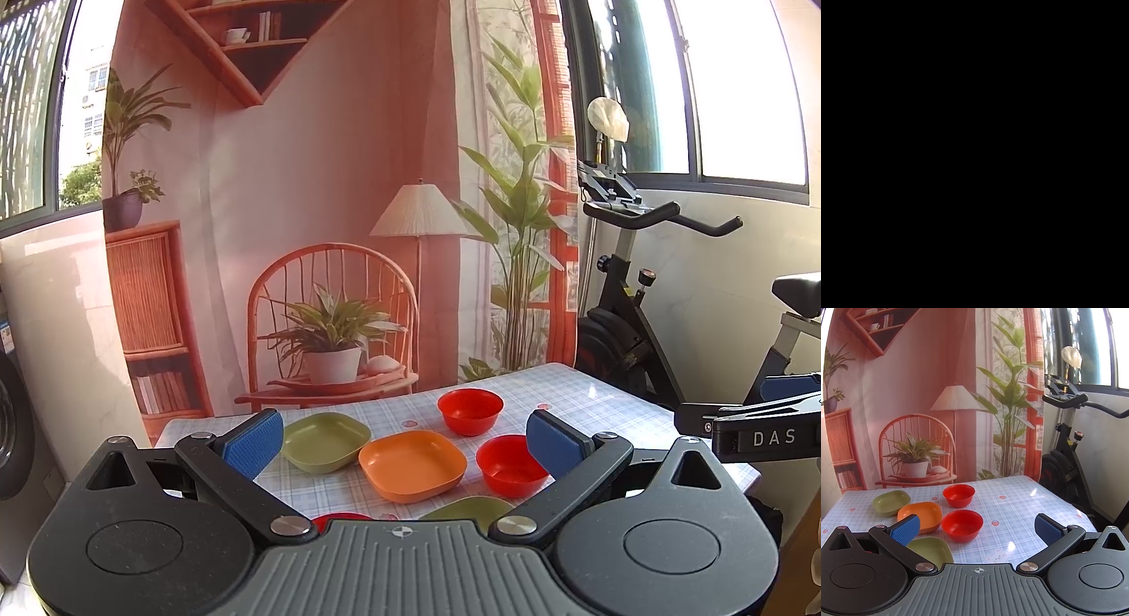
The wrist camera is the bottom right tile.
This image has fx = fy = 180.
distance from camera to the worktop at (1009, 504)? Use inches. The depth is 25.4 in.
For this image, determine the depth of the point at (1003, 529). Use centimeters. The depth is 51.5 cm.
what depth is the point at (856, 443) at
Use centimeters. 80.7 cm, roughly.
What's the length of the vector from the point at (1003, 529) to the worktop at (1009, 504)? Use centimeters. About 14.6 cm, straight-line.
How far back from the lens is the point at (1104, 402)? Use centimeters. The depth is 88.5 cm.
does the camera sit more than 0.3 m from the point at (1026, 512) Yes.
